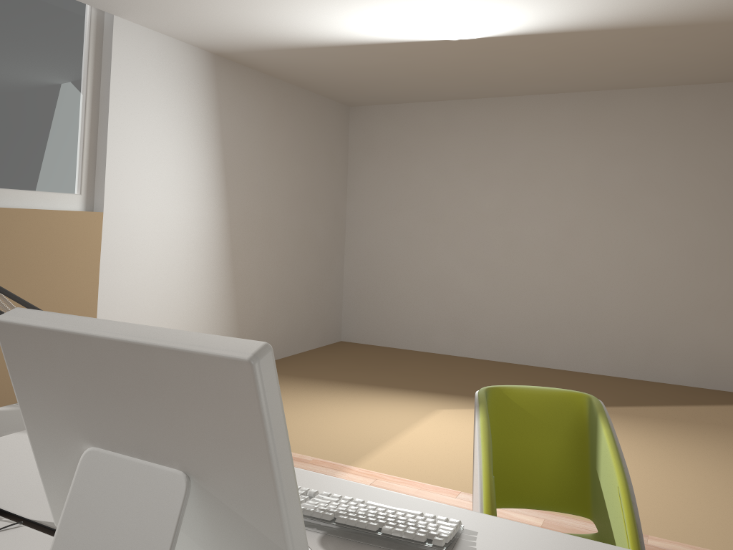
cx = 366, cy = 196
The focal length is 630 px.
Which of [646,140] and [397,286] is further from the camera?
[397,286]

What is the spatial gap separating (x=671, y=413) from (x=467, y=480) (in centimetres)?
218

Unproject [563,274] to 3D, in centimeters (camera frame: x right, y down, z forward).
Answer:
(187, 74, 597)

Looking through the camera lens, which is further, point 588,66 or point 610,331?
point 610,331

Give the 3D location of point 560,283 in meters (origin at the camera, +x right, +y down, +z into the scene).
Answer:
(1.84, 0.82, 5.98)

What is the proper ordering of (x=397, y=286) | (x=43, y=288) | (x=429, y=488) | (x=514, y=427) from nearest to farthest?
(x=514, y=427), (x=429, y=488), (x=43, y=288), (x=397, y=286)

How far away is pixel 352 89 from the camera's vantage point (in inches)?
245

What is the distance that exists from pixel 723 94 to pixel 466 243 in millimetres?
2659

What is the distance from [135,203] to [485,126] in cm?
355

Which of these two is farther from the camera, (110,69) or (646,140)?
(646,140)

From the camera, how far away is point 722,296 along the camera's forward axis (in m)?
5.37

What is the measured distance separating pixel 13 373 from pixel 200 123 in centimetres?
421

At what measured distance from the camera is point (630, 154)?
577 cm

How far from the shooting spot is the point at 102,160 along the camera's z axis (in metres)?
4.19

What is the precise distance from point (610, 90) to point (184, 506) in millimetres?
5843

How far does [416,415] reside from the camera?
4.31 m

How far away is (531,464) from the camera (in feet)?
5.84

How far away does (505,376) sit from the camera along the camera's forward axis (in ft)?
18.3

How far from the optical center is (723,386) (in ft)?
17.5

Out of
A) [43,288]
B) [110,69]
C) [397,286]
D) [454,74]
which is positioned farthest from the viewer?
[397,286]

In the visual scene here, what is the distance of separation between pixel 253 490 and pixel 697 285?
5599mm

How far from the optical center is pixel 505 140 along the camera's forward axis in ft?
20.7

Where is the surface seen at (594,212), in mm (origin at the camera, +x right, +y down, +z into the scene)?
(2128, 143, 5879)
